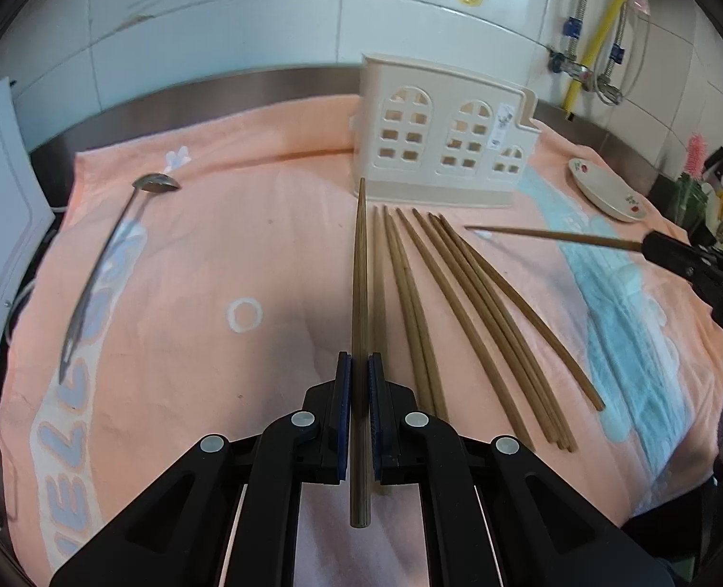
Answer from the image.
<question>In terms of distance from the camera, does the surface at [201, 138] exceed the surface at [372, 348]?</question>
<answer>Yes</answer>
<question>In terms of distance from the camera, does the surface at [466, 155] exceed the surface at [435, 374]?</question>
<answer>Yes</answer>
<question>Find the depth of the surface at [444, 220].</question>
<answer>From the viewpoint of this photo, the surface at [444, 220] is 26.3 cm away.</answer>
